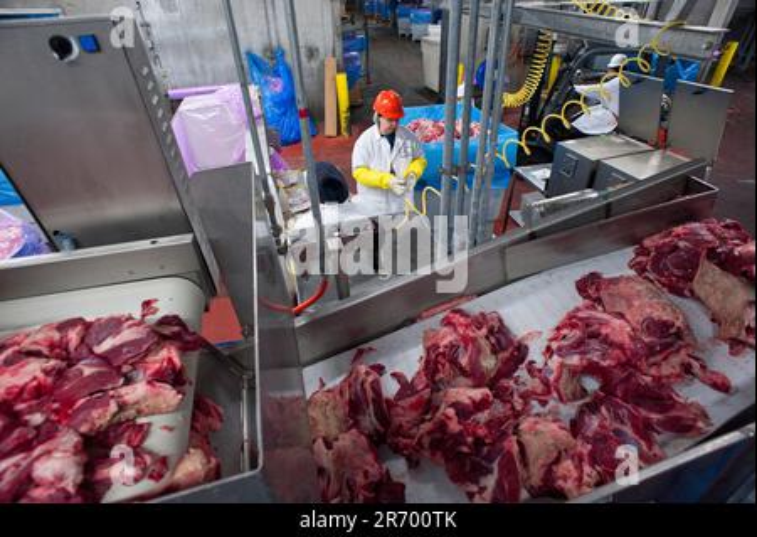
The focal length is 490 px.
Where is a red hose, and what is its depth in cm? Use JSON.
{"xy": [303, 305], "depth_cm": 254.9}
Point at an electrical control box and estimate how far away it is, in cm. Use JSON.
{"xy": [586, 160], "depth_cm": 348.6}
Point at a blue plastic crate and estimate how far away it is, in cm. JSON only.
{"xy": [471, 147], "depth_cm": 459.5}
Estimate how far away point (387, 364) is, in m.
2.455
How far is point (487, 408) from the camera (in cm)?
225.7
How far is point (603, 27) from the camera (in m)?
2.386
